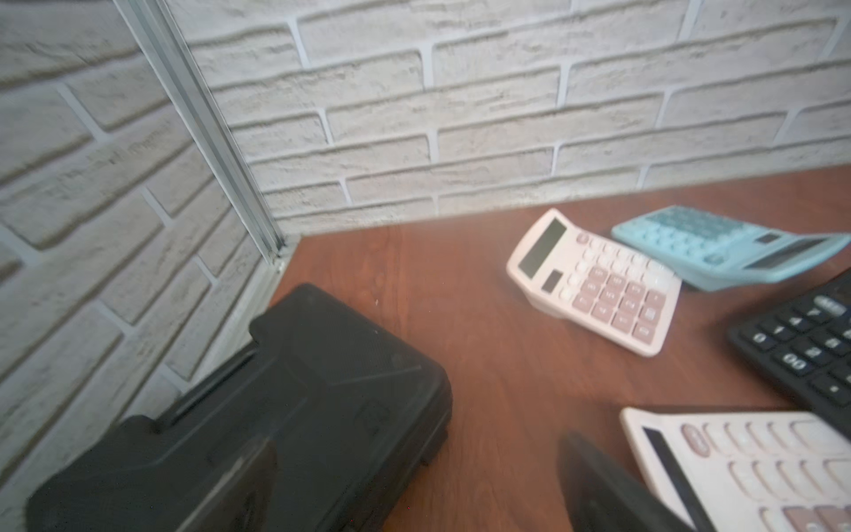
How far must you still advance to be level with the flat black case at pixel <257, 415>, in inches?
~3.3 in
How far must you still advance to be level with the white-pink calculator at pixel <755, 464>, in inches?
~2.1 in
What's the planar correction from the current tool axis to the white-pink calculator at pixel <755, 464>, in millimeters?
211 mm right, then 95 mm down
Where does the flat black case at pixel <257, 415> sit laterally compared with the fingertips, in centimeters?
11.4 cm left
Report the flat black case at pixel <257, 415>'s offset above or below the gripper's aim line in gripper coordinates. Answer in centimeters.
9.0 cm down
